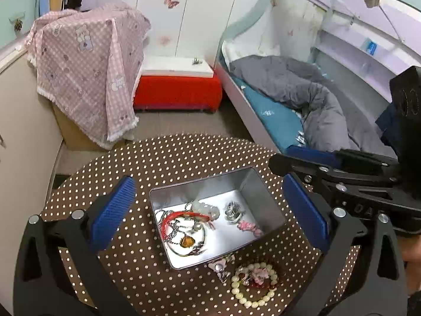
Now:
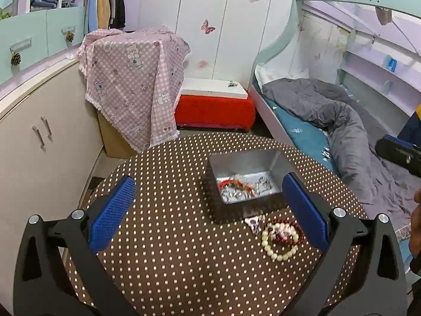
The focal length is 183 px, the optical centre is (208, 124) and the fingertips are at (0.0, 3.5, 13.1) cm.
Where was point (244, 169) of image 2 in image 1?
[205, 189]
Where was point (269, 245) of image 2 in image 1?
[241, 292]
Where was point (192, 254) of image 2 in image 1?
[150, 308]
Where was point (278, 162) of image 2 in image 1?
[251, 178]
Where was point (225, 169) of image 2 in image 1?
[179, 193]
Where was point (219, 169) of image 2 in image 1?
[171, 194]
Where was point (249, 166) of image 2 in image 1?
[212, 184]
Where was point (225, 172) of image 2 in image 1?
[180, 197]
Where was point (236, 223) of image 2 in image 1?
[198, 269]
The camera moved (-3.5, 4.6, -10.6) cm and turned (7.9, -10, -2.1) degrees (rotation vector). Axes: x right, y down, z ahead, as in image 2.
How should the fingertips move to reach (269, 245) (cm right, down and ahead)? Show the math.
In image 1: (241, 292)
Lens distortion: too large to triangulate
Depth ~ 22.1 cm
Right of the camera ~ 9.2 cm
Down from the camera ~ 18.3 cm
Offset = (right, down, depth) - fingertips = (9.2, 18.3, 22.1) - (0.0, 3.5, 13.1) = (9.2, 14.8, 9.0) cm
Would closing now pinch that exact spot? no
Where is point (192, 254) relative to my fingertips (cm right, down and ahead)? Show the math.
In image 1: (150, 308)
Lens distortion: too large to triangulate
Depth ~ 20.3 cm
Right of the camera ~ -2.2 cm
Down from the camera ~ 17.9 cm
Offset = (right, down, depth) - fingertips = (-2.2, 17.9, 20.3) - (0.0, 3.5, 13.1) = (-2.2, 14.4, 7.2) cm
Would closing now pinch that exact spot? no
